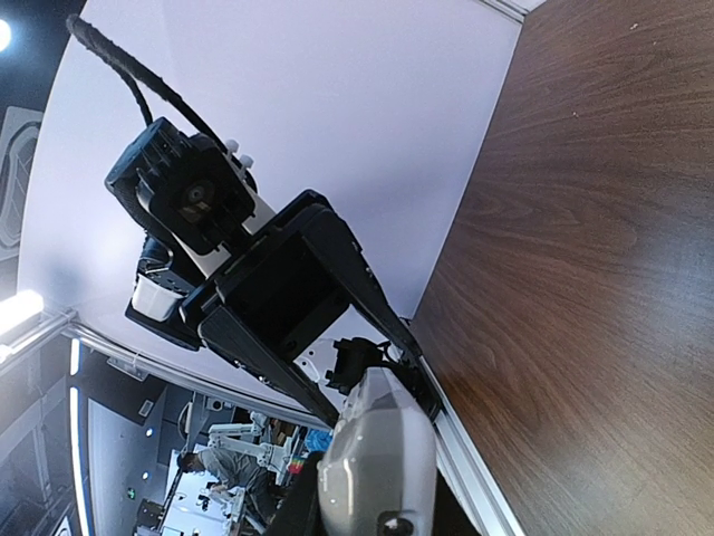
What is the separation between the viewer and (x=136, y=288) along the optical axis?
0.422 m

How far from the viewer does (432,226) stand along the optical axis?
0.753 m

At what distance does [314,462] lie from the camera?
0.084 m

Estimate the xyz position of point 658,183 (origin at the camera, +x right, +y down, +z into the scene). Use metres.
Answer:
(0.253, -0.070, 0.249)

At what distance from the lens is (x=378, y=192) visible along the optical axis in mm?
730

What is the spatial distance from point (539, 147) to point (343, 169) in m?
0.376

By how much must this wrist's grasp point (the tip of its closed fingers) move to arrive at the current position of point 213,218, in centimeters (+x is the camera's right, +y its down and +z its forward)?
(-6.3, -7.4, 5.5)

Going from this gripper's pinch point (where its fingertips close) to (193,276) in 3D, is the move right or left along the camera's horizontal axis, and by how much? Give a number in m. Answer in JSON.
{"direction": "left", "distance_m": 0.131}

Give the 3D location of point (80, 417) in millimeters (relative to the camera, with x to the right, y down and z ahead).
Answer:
(-3197, 1716, 3235)

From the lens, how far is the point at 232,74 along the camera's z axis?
64.9 cm

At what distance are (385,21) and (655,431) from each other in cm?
78.0

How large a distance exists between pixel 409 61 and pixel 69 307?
3.072 ft

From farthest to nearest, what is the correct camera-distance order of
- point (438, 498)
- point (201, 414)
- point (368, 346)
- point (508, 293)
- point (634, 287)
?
point (201, 414)
point (368, 346)
point (508, 293)
point (634, 287)
point (438, 498)

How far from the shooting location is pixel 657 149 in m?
0.255

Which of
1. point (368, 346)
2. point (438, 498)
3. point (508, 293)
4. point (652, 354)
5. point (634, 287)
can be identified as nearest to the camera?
point (438, 498)

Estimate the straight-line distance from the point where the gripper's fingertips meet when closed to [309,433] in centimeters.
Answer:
94.1

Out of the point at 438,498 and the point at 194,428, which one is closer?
the point at 438,498

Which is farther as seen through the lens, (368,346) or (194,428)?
(194,428)

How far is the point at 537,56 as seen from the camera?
0.533 metres

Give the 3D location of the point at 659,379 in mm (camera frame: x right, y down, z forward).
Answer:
(210, 80, 201)

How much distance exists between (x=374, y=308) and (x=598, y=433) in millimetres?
226

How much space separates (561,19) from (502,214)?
35.8 cm

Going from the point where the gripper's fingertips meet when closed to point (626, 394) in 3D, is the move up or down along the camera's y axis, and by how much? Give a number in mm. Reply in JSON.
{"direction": "down", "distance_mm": 42}

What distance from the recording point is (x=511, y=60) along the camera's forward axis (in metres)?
0.648

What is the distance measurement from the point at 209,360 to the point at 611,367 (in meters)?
0.758

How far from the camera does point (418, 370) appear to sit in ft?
1.960

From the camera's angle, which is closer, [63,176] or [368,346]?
[368,346]
